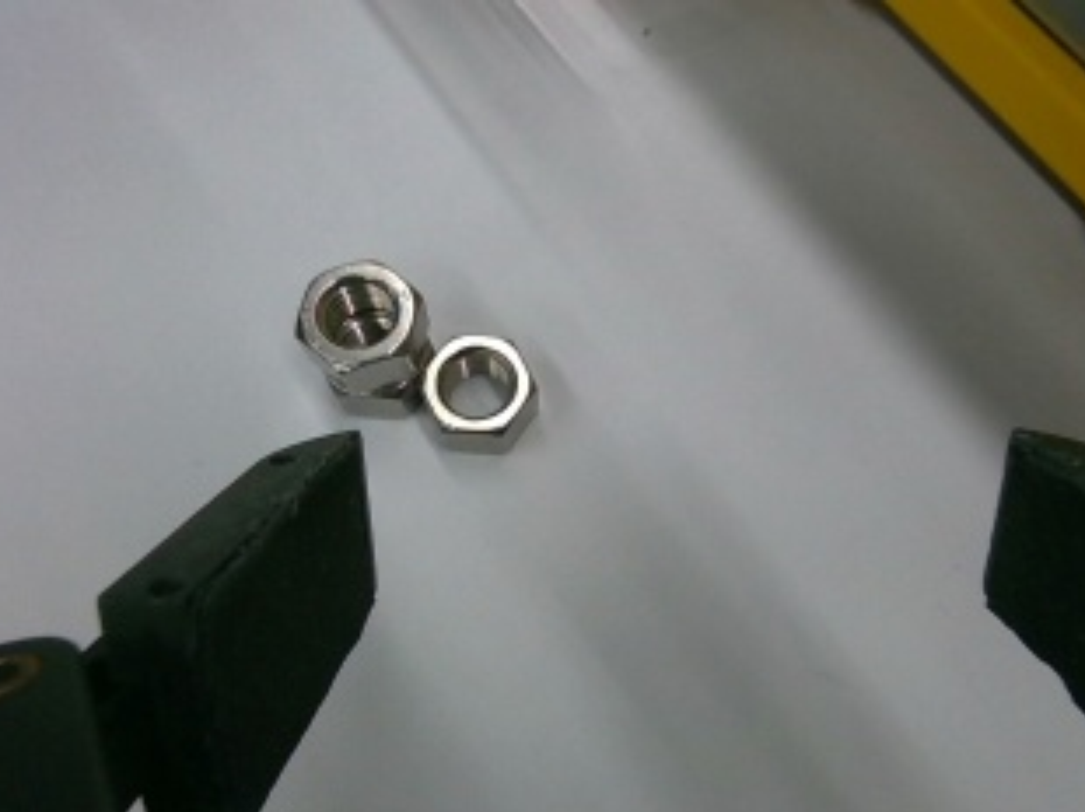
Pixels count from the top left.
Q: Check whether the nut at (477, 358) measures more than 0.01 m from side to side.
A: Yes
